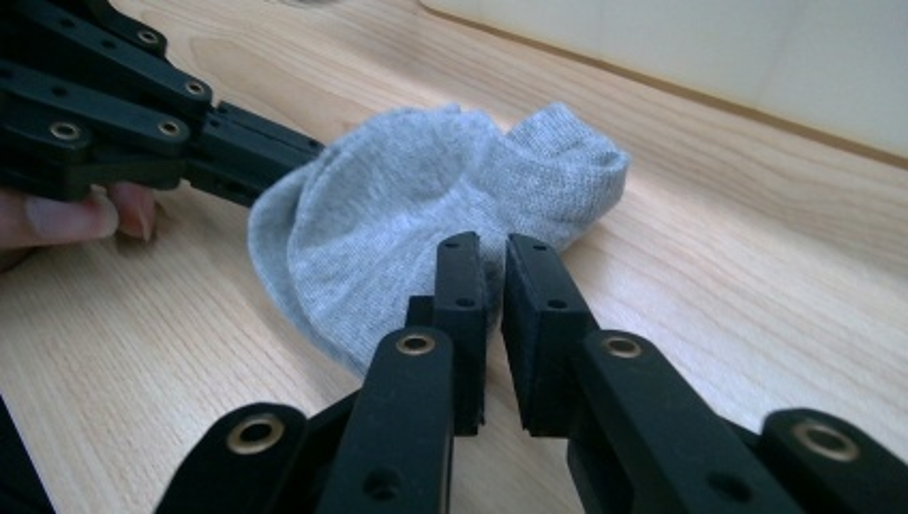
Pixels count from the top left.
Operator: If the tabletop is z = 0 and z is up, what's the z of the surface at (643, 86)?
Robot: It's 0.0 cm up.
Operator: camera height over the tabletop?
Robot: The camera is at 11.6 cm.
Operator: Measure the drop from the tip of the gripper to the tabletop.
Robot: I'd estimate 1.9 cm.
